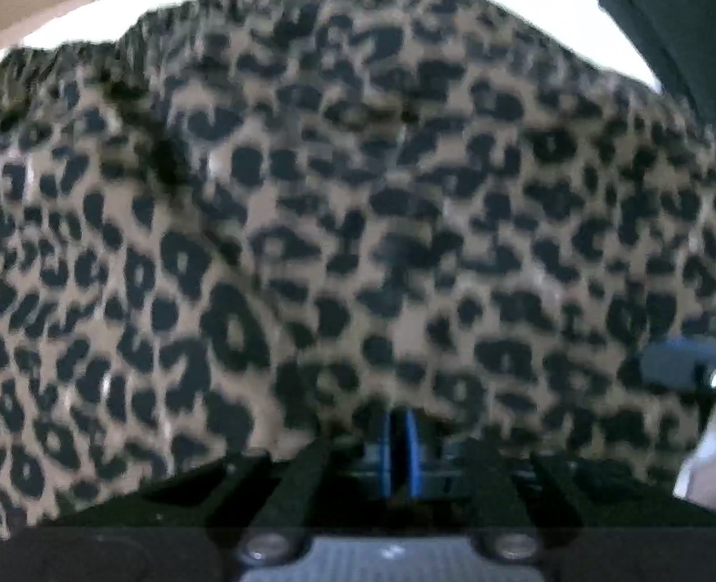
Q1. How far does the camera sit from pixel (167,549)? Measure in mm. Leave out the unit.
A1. 51

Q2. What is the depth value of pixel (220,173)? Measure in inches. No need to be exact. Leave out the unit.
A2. 6

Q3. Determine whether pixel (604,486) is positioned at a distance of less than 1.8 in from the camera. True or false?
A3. false

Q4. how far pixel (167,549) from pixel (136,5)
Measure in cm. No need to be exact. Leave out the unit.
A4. 32

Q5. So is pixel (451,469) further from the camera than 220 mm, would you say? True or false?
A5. false

